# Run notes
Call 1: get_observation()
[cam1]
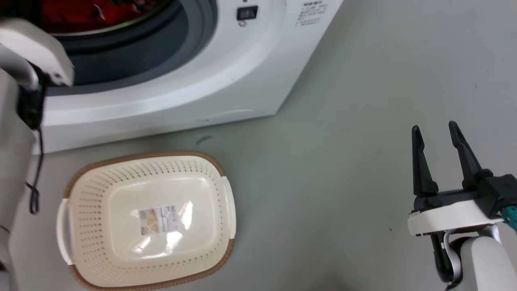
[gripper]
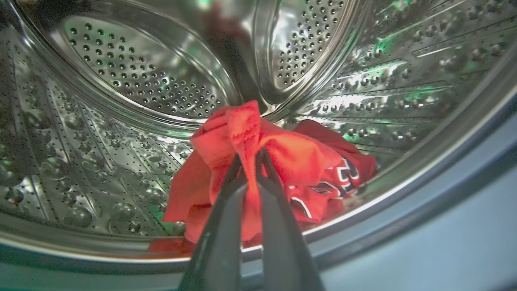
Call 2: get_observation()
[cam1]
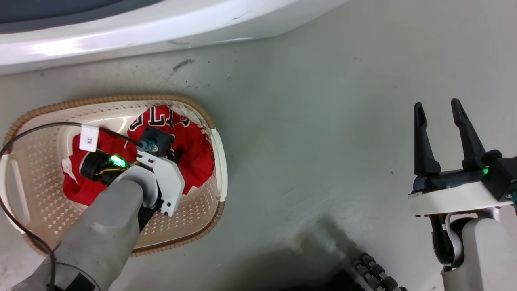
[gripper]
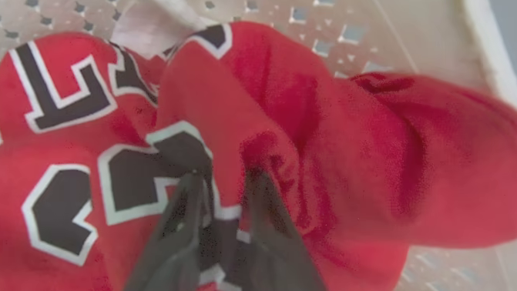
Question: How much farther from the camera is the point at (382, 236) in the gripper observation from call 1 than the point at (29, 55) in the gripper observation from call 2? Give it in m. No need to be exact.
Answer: 0.04 meters

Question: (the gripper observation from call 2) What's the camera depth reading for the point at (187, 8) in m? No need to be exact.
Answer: approximately 0.16 meters

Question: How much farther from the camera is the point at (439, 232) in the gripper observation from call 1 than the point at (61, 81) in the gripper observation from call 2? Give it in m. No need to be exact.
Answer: 0.02 meters

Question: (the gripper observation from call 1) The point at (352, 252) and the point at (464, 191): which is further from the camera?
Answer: the point at (352, 252)

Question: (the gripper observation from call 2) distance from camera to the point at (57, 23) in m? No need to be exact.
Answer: approximately 0.13 meters

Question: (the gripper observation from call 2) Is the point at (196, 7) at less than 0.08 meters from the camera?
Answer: no

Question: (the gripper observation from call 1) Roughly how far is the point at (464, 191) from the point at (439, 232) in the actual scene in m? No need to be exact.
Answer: approximately 0.04 meters

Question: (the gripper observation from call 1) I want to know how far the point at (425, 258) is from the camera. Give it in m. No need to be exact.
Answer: approximately 0.15 meters

